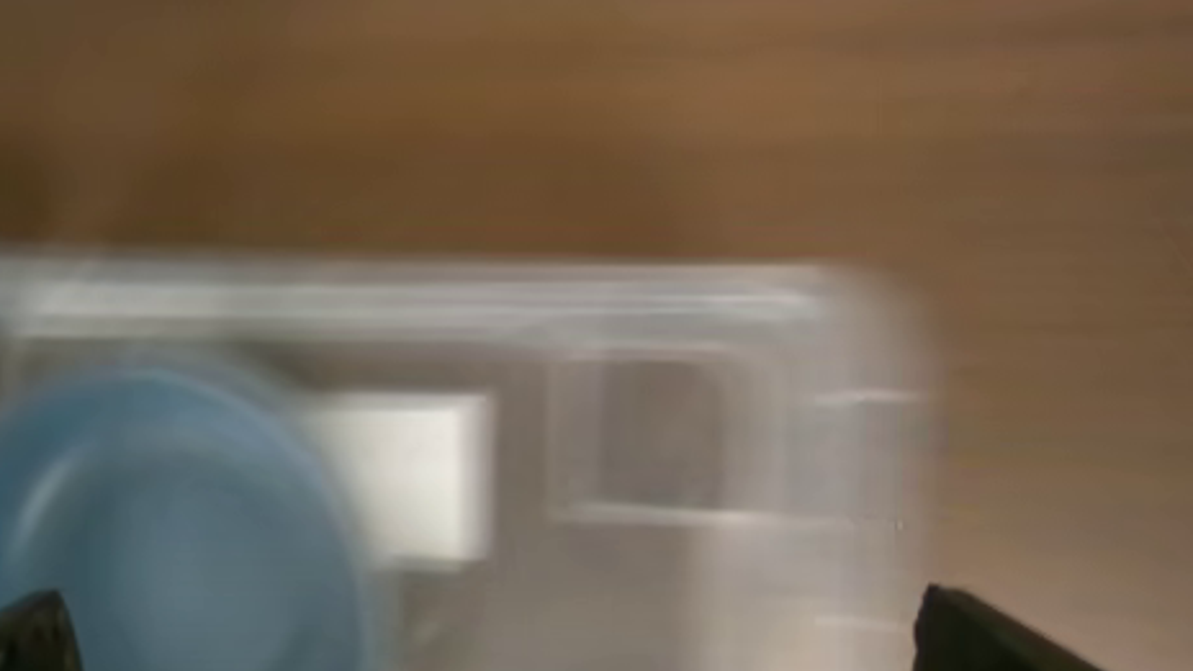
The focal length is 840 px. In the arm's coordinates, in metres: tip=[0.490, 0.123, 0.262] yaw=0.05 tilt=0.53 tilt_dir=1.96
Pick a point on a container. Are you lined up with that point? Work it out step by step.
Container: pixel (620, 435)
Where the gripper would land: (603, 453)
Offset right in the picture ≈ 0.006 m
Offset up in the picture ≈ 0.008 m
Picture right, in the arm's axes = (cos(yaw), sin(yaw)) = (cos(0.05), sin(0.05)) = (0.999, 0.050)
Picture up, in the arm's axes = (-sin(yaw), cos(yaw)) = (-0.050, 0.999)
Move = offset right × picture right + offset up × picture up = 0.006 × (0.999, 0.050) + 0.008 × (-0.050, 0.999) = (0.006, 0.008) m
Goal = tip + move = (0.490, 0.123) + (0.006, 0.008) = (0.496, 0.131) m
Distance to move = √(0.006² + 0.008²) = 0.010 m
Lined up (within 0.02 m)? 0.010 < 0.02, so yes
